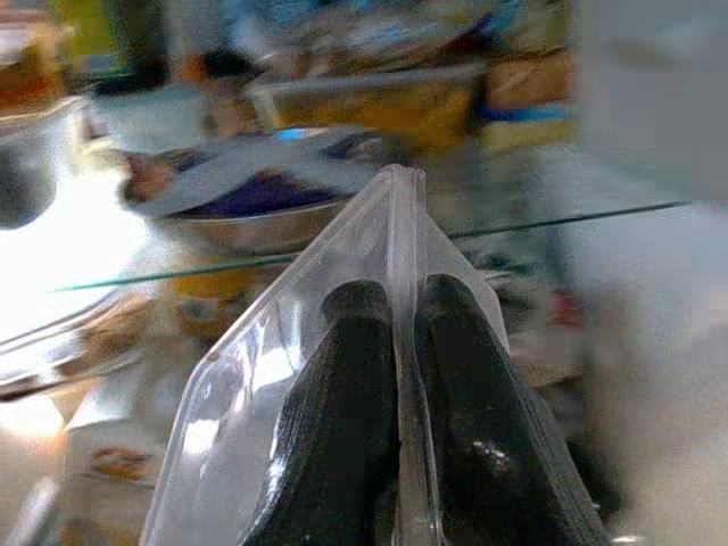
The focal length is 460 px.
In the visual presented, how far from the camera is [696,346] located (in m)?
0.26

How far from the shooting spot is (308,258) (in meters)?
0.16

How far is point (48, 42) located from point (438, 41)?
0.26m

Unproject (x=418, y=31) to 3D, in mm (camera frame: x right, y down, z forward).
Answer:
(35, -156, 306)

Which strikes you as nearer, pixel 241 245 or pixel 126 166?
pixel 241 245

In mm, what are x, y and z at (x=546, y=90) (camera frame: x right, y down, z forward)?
(130, -126, 331)

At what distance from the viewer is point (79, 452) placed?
0.31 m

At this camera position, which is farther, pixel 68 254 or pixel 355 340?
pixel 68 254

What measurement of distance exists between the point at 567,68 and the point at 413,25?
11.5 centimetres

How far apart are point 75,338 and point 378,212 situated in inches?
10.34

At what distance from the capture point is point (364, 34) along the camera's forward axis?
12.44 inches

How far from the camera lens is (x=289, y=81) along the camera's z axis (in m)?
0.32

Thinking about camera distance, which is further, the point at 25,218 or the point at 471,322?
the point at 25,218

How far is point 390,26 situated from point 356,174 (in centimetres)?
14.0

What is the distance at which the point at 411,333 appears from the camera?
8.7cm

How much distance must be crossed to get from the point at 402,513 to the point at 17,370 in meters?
0.33

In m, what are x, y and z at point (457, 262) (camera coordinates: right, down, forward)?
(0.025, -0.001, 0.124)

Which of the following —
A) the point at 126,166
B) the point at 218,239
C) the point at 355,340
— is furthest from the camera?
the point at 126,166

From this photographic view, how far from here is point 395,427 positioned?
62mm

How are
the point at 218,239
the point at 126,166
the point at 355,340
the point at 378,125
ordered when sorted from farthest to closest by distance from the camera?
the point at 378,125 > the point at 126,166 > the point at 218,239 > the point at 355,340

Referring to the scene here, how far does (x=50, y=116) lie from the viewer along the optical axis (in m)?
0.31

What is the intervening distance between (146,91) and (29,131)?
0.08m

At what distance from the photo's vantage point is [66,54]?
31.8 cm
